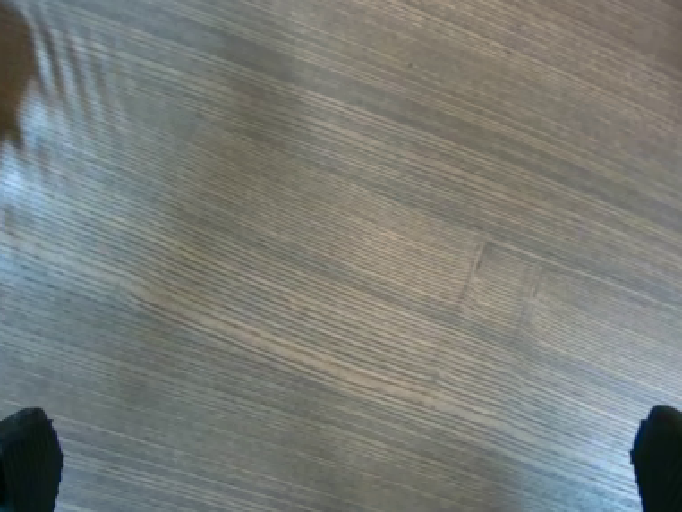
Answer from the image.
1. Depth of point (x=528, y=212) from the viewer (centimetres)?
about 32.3 cm
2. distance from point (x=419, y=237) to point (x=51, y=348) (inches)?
about 7.5 in
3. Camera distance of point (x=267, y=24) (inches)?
about 12.2 in
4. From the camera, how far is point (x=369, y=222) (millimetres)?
about 308 mm
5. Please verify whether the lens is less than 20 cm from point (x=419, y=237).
no
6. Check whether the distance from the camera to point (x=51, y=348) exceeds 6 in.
yes
